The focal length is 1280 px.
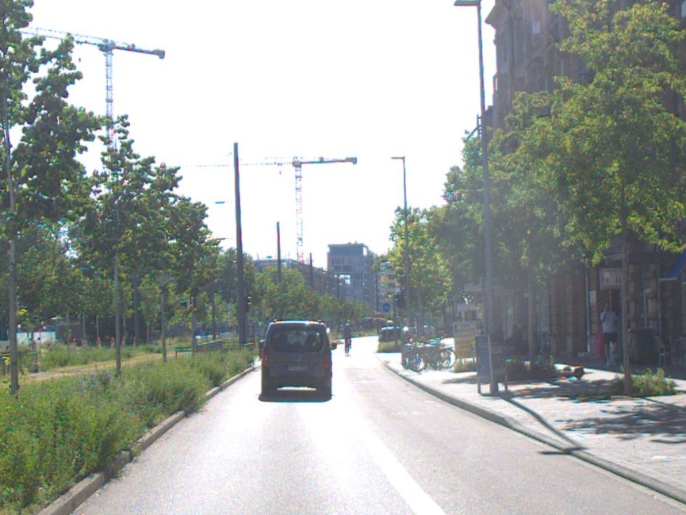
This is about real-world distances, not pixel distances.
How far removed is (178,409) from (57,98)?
934 centimetres

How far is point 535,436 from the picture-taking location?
18.8 meters

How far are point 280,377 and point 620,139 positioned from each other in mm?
10809

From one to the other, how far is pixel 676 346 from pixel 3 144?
27.0 metres

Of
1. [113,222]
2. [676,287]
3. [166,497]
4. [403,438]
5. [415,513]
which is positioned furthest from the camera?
[676,287]

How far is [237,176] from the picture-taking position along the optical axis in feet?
194

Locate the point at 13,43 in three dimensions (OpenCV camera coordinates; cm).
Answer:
(-385, -237, 1496)

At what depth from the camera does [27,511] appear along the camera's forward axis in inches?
407

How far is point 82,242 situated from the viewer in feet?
82.6

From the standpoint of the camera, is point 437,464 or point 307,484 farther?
point 437,464

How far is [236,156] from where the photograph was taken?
59194 millimetres

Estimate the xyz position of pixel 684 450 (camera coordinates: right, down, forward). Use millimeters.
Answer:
(4034, 2181, 15221)

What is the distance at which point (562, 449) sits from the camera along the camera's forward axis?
1663cm

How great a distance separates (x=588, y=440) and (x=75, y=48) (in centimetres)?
824

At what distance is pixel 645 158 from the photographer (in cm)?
2545

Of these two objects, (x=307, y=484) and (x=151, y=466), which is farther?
(x=151, y=466)

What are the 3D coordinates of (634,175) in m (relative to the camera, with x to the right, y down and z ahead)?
(5.57, -1.48, 24.81)

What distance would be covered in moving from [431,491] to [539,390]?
1604 centimetres

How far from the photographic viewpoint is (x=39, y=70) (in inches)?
592

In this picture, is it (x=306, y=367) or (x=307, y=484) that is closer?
(x=307, y=484)

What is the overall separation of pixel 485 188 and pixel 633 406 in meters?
13.7

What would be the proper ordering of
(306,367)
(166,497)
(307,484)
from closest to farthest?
1. (166,497)
2. (307,484)
3. (306,367)

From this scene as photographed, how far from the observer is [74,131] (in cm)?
1501
